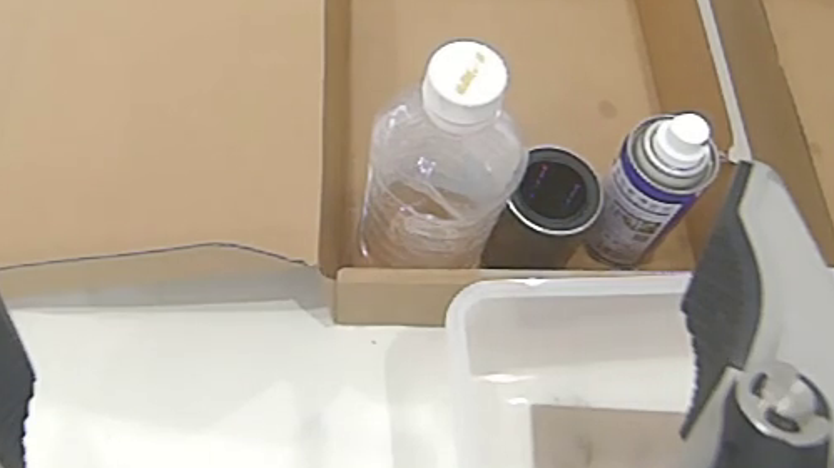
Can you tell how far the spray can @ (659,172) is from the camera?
The depth is 372 millimeters.
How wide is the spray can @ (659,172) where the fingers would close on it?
Approximately 40 millimeters.
